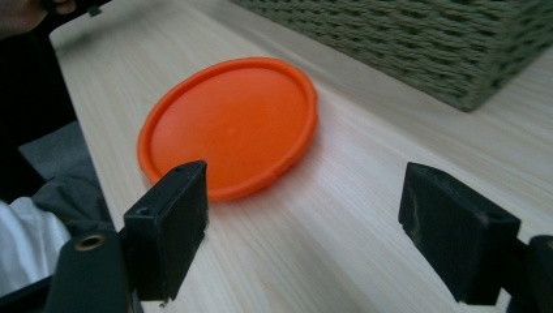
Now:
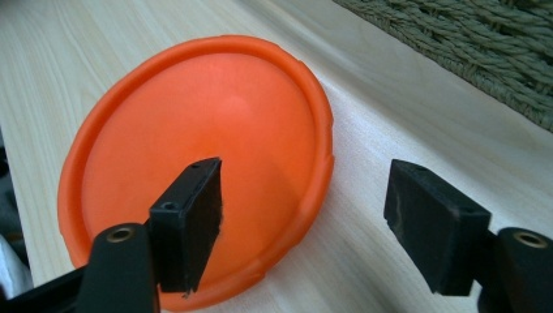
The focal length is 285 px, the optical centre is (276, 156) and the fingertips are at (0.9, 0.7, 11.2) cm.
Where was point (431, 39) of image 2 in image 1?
[377, 57]
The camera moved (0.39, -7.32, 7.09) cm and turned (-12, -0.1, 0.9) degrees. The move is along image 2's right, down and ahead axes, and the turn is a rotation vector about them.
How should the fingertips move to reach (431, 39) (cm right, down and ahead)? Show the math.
In image 1: (377, 57)
Lens distortion: small
Without the rotation = (377, 57) rotated by (12, 0.1, -0.9) degrees = (386, -18)
Shift in y = -18 − 39 = -57 px
Pixels from centre = -18 − 156 = -174 px
Depth = (focal length × move down − pixels from centre × move ahead) ÷ shift = (285 × (-7.32) − (-174) × 7.09) ÷ (-57) = (-2086.2 − (-1233.66)) ÷ (-57) = -852.54 ÷ (-57) = 15.0 cm
Right of the camera = (x − centre x) × depth ÷ focal length = (431 − 276) × 15.0 ÷ 285 = 8.2 cm
Down from the camera = (y − centre y) × depth ÷ focal length = (39 − 156) × 15.0 ÷ 285 = -6.2 cm
Offset = (right, down, depth) − fingertips = (8.2, -6.2, 15.0) − (0.9, 0.7, 11.2) = (7.3, -6.9, 3.8) cm
Between the fingers? no
